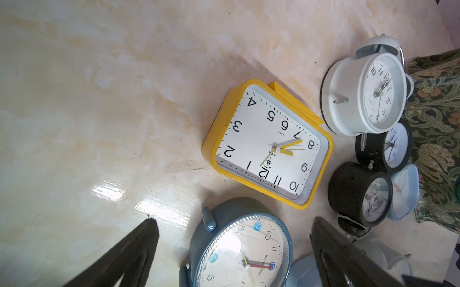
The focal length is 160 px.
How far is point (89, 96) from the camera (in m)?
0.148
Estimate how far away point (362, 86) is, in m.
0.204
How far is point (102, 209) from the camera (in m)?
0.158
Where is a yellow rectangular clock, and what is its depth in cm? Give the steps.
Position in the image: (267, 146)
Endpoints: (250, 187), (292, 96)
Apparent size = √((292 − 250)² + (187 − 96)²) = 100 px
Physical size ≈ 11.7 cm
Distance = focal length × physical size / apparent size = 160 × 11.7 / 100 = 18.7 cm
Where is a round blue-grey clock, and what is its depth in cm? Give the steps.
Position in the image: (240, 253)
Endpoints: (190, 242), (291, 242)
Apparent size = 291 − 190 = 101 px
Physical size ≈ 12.3 cm
Distance = focal length × physical size / apparent size = 160 × 12.3 / 101 = 19.5 cm
